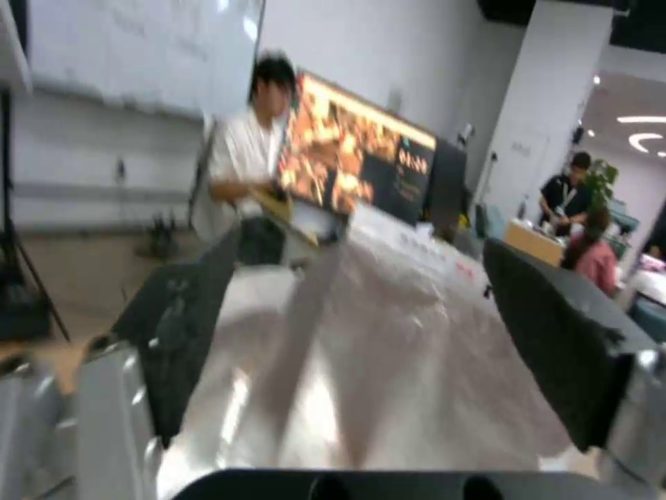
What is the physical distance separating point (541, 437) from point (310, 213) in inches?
46.22

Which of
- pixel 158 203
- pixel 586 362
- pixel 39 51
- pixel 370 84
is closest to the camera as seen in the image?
pixel 586 362

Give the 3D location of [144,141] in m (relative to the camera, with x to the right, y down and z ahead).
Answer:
(-1.498, -0.646, 2.641)

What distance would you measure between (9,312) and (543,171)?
5.418m

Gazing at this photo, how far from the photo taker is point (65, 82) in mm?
2032

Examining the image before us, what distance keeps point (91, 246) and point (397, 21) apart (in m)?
3.525

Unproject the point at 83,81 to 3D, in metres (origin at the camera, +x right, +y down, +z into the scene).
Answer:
(-1.579, -0.796, 2.095)

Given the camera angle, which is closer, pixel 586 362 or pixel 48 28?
pixel 586 362

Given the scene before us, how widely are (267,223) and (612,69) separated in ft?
17.069

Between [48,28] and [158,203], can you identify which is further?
[158,203]

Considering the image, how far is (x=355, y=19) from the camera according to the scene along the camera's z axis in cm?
344.9

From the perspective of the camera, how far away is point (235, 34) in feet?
9.073

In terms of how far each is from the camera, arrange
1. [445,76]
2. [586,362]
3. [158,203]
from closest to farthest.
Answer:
[586,362]
[158,203]
[445,76]

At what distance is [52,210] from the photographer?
91.70 inches

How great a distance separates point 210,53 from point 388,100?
90.29 inches

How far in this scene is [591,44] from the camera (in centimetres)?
428.4

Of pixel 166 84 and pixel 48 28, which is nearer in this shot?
pixel 48 28

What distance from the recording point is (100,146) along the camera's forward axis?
242.7 centimetres

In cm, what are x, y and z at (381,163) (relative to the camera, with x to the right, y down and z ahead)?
(19.2, -26.6, 137.5)

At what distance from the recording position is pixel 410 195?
4.604 ft

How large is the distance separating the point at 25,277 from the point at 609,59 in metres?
6.347

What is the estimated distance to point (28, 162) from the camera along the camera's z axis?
2.160 m

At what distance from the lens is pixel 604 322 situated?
0.273 feet
